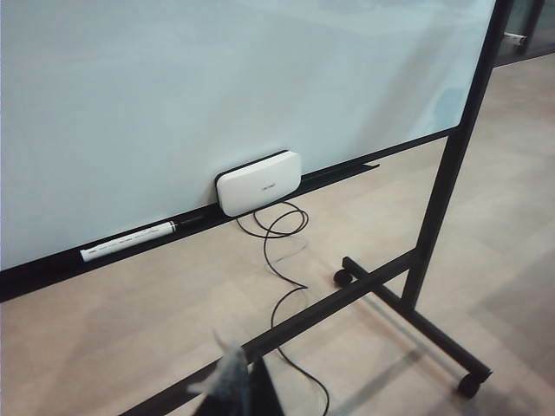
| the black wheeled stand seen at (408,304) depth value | 1145mm |
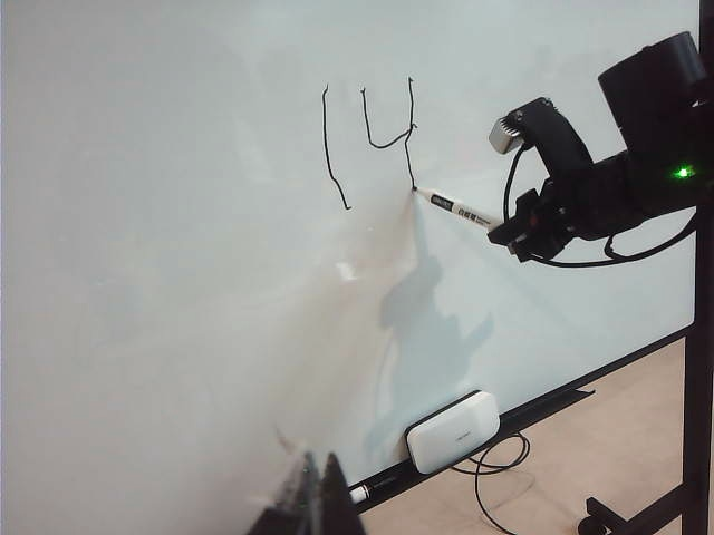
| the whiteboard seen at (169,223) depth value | 467mm |
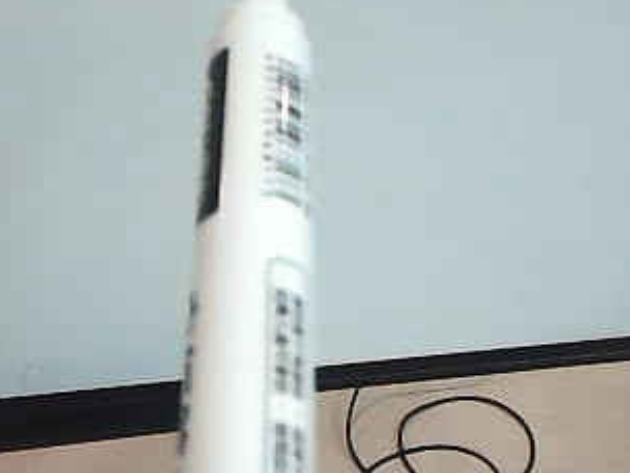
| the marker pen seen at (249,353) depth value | 102mm |
